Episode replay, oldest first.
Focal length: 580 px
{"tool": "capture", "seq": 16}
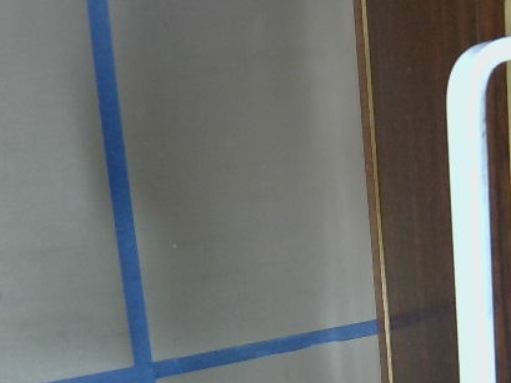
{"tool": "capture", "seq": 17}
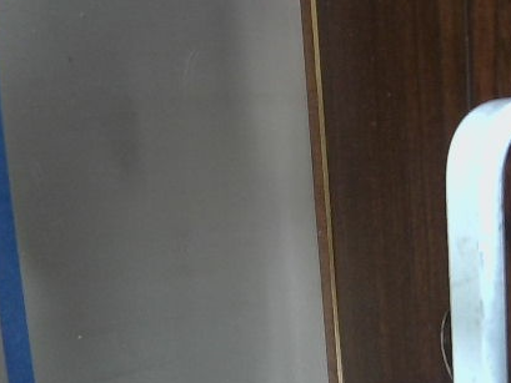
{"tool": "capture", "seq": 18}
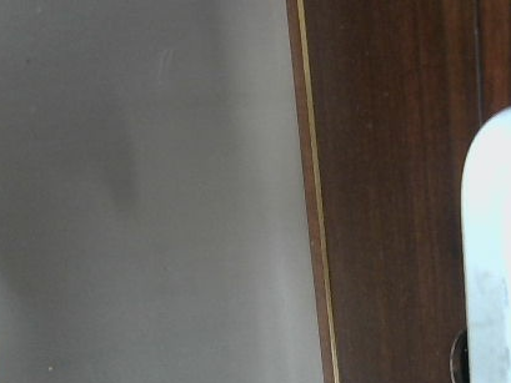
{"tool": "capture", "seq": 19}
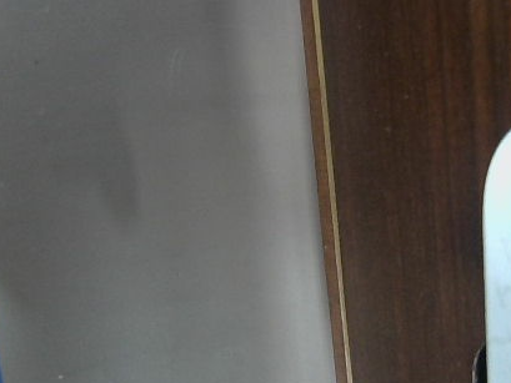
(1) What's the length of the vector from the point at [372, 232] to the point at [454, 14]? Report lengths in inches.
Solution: Roughly 3.5in in a straight line.
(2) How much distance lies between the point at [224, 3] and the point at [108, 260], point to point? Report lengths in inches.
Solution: approx 4.5in
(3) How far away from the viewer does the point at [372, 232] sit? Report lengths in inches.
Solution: Close to 8.8in.
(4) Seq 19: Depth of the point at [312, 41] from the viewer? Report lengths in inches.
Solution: Close to 9.8in.
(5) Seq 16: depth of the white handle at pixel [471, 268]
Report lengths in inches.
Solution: The depth is 7.6in.
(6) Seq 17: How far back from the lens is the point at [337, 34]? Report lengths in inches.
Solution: It's about 10.1in away.
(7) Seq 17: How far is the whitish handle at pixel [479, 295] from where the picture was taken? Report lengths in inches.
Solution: 5.4in, roughly.
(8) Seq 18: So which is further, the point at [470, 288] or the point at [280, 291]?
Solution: The point at [280, 291] is deeper.
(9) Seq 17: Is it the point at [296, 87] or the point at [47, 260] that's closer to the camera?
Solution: The point at [47, 260] is nearer the lens.
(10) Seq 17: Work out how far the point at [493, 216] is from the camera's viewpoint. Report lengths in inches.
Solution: About 5.3in.
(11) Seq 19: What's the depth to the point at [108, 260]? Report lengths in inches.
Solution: 9.1in from the camera.
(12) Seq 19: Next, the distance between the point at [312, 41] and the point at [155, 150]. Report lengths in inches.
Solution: Looks like 3.2in.
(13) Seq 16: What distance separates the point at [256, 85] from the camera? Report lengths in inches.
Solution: Its depth is about 13.0in.
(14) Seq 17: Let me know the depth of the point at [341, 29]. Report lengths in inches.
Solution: 10.0in.
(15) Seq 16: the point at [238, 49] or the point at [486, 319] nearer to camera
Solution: Looks like the point at [486, 319].
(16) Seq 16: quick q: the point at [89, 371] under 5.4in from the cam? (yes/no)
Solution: no
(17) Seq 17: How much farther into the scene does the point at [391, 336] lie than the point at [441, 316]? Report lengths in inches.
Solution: That's about 1.3in.
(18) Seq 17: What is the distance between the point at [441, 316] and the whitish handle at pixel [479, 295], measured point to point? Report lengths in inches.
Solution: Close to 3.0in.
